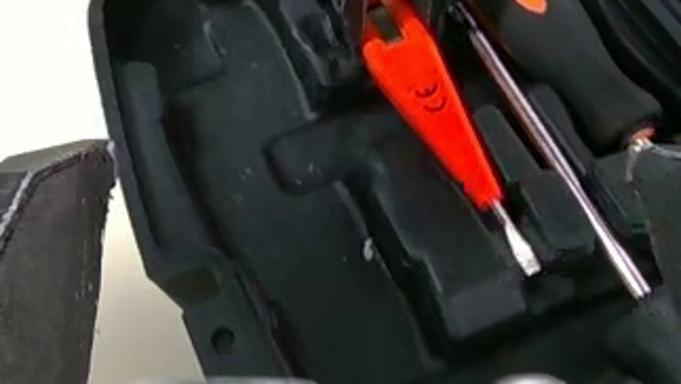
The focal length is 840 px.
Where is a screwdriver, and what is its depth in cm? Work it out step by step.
Pixel: (523, 1)
Endpoints: (517, 62), (582, 8)
Size in the image = √((582 - 517)² + (62 - 8)²) = 85 px
Actual size ≈ 2.2 cm
Distance from the camera = focal length · actual size / size in the image = 840 · 2.2 / 85 = 21.7 cm
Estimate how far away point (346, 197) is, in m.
0.216
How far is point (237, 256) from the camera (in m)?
0.211
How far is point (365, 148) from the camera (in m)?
0.210
